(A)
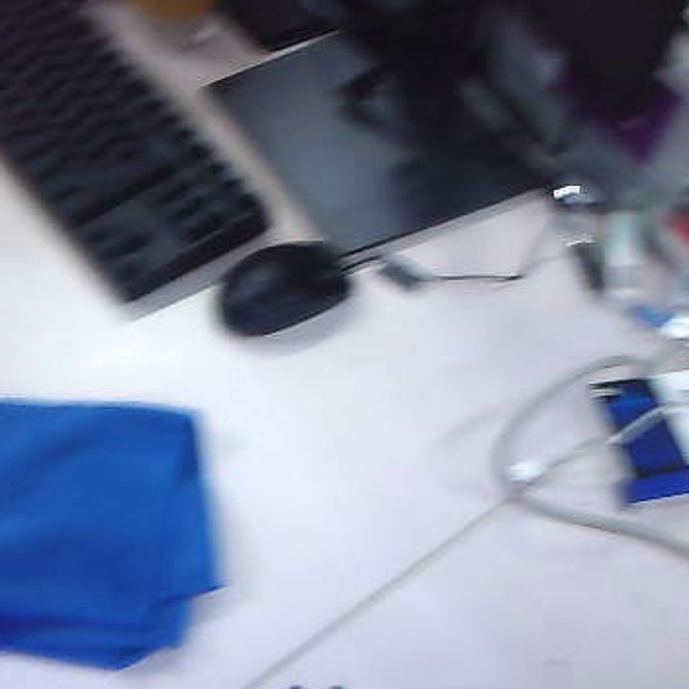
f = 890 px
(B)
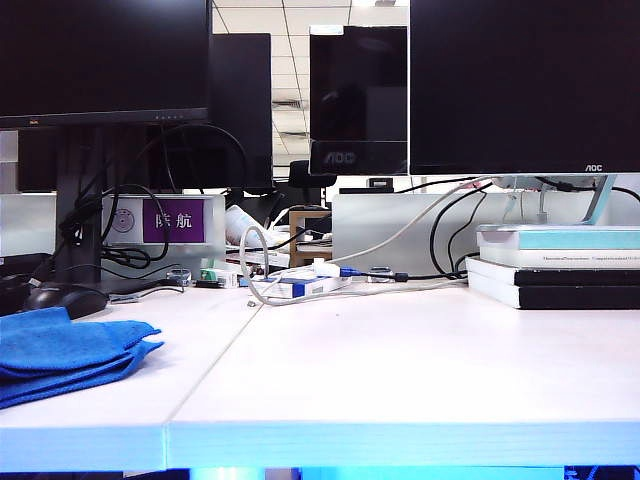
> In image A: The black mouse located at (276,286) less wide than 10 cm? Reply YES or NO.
YES
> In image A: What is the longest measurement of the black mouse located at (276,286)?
10.4 cm
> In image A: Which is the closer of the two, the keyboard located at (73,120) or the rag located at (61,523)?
the rag
